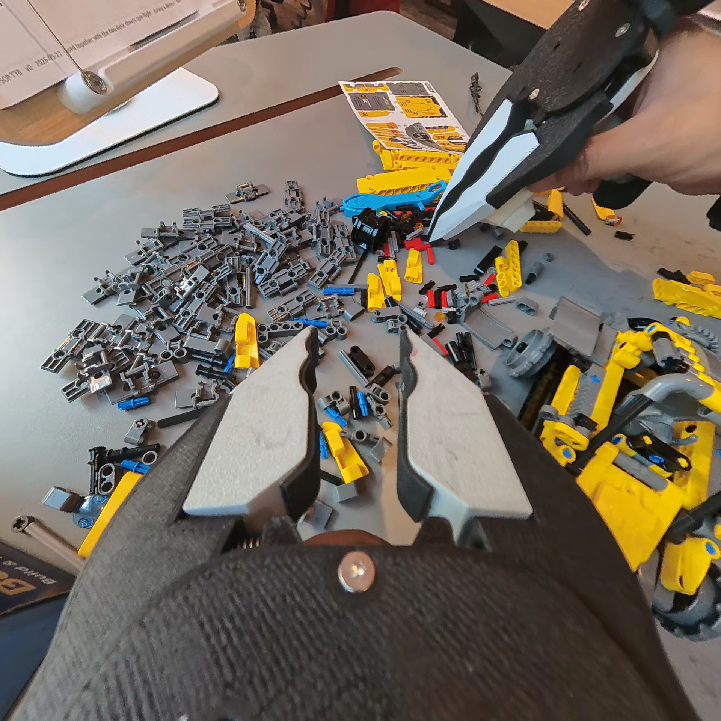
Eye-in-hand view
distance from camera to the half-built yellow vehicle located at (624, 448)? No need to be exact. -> about 6 inches
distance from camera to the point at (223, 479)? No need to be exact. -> about 3 inches
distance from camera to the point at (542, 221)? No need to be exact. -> about 12 inches
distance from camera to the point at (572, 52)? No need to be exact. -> about 7 inches
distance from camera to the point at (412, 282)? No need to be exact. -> about 10 inches
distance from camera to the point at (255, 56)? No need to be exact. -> about 16 inches
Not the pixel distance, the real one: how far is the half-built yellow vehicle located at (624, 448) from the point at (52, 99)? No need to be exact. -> about 15 inches
